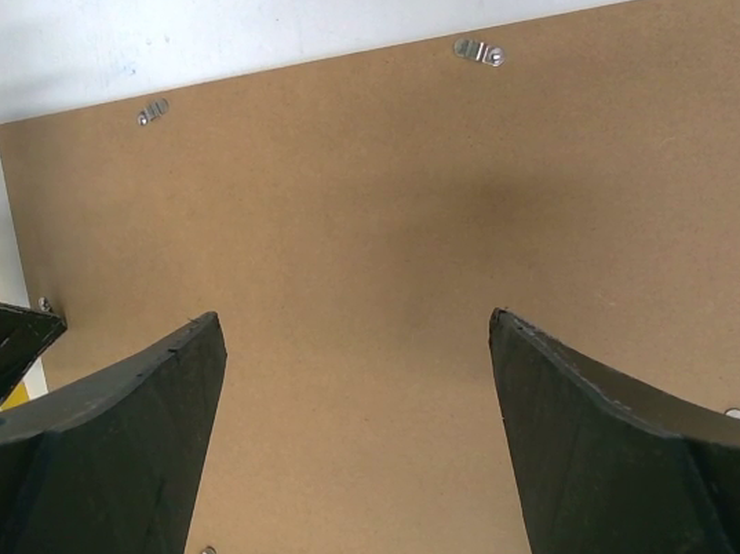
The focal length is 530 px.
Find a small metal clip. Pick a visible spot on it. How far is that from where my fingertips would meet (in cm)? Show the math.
Where the fingertips would meet: pixel (342, 319), depth ≈ 14.9 cm
Small metal clip: pixel (469, 48), depth ≈ 23.3 cm
Forward = object depth - fingertip depth = 23.3 - 14.9 = 8.4 cm
Right of the fingertips ≈ 5.6 cm
Down from the fingertips ≈ -11.0 cm
Distance = √(forward² + right² + down²) = √(8.4² + 5.6² + (-11.0)²) = 14.9 cm
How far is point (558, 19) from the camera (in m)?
0.22
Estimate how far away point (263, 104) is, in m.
0.27
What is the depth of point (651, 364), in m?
0.23
